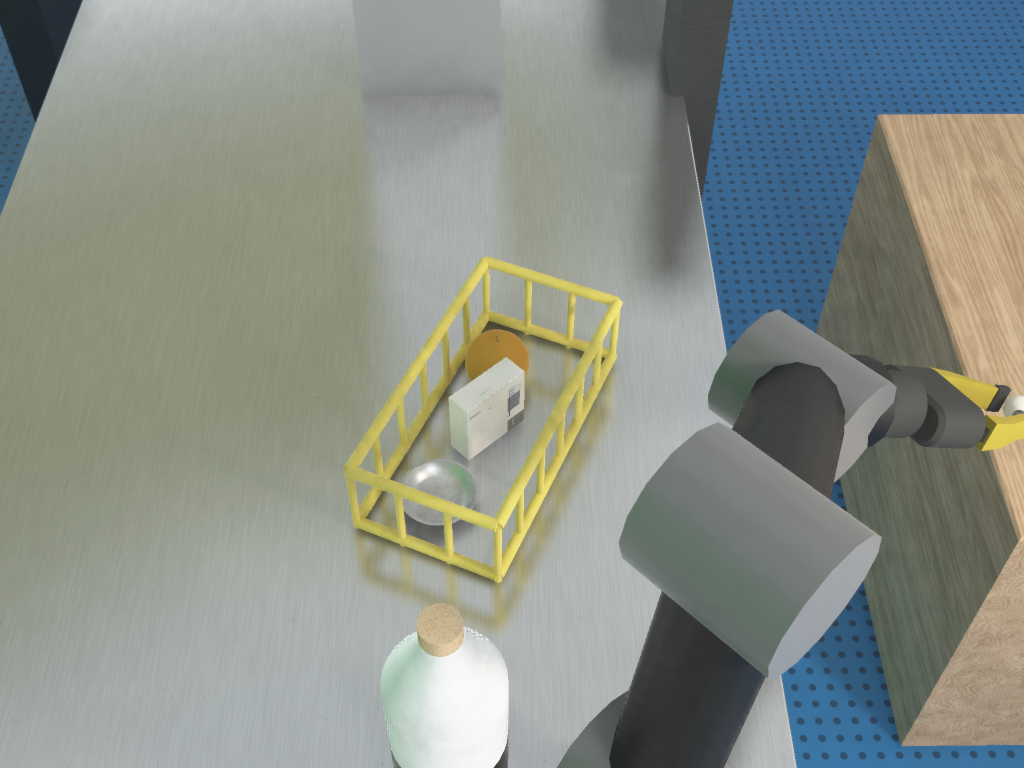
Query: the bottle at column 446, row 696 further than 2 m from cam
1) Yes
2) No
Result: 2) No
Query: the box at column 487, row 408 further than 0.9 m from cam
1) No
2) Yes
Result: 2) Yes
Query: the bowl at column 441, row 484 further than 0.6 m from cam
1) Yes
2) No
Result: 1) Yes
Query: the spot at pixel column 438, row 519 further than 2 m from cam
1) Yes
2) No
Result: 2) No
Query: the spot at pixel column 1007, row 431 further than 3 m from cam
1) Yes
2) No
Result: 2) No
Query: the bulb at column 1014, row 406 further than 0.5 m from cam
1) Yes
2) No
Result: 1) Yes
